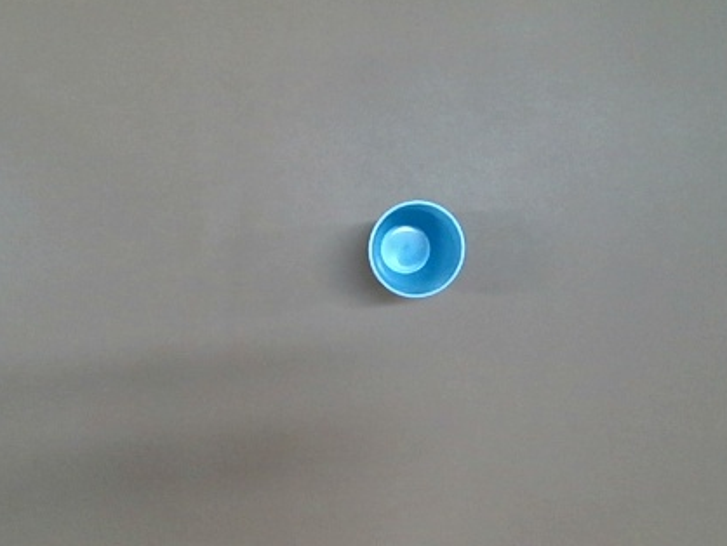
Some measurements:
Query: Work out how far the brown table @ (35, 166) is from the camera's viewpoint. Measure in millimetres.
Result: 647 mm
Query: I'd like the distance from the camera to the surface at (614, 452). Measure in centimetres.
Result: 67.3 cm
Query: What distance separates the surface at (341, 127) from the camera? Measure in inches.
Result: 25.6 in
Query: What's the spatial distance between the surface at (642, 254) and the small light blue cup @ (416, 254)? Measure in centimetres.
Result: 22.0 cm
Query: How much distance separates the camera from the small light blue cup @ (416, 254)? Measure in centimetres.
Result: 64.1 cm
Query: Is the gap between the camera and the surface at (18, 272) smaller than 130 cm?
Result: Yes
